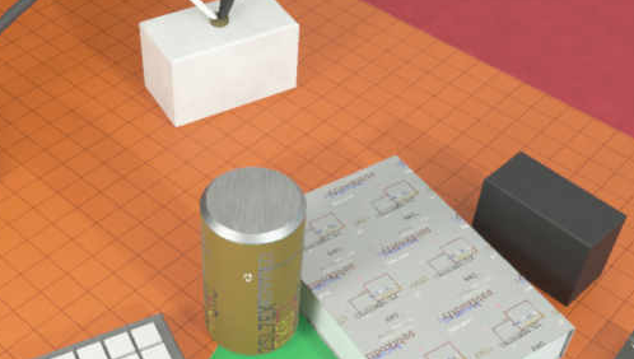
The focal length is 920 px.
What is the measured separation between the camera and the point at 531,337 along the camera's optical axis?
604mm

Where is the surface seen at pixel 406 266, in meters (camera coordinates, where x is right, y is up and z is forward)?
(0.063, -0.061, 0.642)

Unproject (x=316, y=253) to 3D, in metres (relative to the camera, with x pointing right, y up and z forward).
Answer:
(-0.001, -0.053, 0.645)

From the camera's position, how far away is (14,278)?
0.657 metres

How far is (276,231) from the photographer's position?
1.776 feet

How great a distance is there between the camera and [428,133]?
801mm

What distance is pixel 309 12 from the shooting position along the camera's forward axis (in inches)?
36.37

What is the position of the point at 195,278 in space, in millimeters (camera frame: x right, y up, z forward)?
(-90, -73, 668)

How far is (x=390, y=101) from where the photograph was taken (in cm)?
82.9

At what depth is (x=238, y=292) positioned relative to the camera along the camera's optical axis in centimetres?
57.0

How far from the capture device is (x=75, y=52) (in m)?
0.855

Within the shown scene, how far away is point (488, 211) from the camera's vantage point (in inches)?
26.79
